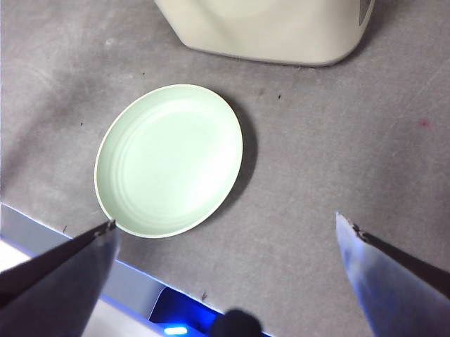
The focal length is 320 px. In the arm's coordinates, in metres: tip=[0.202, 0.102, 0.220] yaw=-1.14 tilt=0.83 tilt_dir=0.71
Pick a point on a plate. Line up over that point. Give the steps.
Plate: at (167, 161)
Spot straight below the gripper: (288, 276)
Gap right in the image ≈ -0.140 m
Gap up in the image ≈ 0.136 m
Image right, in the arm's axes = (cos(yaw), sin(yaw)) = (cos(-1.14), sin(-1.14)) = (0.418, -0.909)
Image up, in the arm's axes = (-sin(yaw), cos(yaw)) = (0.909, 0.418)
Move = gap right * image right + gap up * image up = -0.140 * (0.418, -0.909) + 0.136 * (0.909, 0.418) = (0.065, 0.184) m
New position = tip + move = (0.202, 0.102) + (0.065, 0.184) = (0.267, 0.286) m
Length of the move = sqrt(0.065^2 + 0.184^2) = 0.195 m
Lined up before moving (within 0.02 m)? 0.195 >= 0.02, so no
